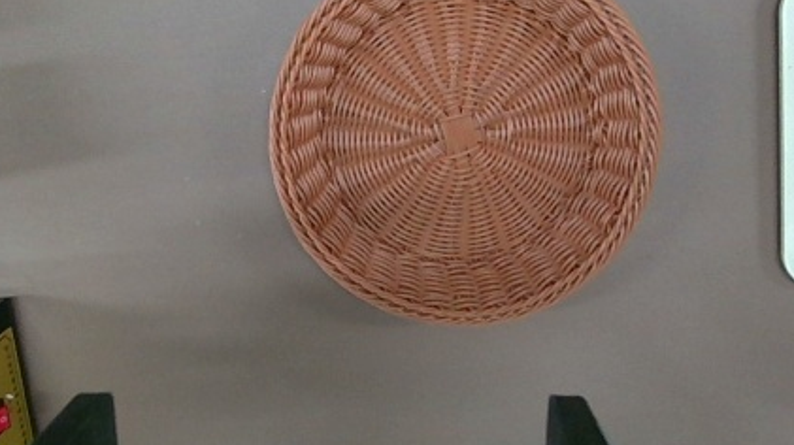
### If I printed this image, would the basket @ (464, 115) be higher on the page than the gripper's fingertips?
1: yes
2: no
1

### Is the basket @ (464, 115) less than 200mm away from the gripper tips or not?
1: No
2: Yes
1

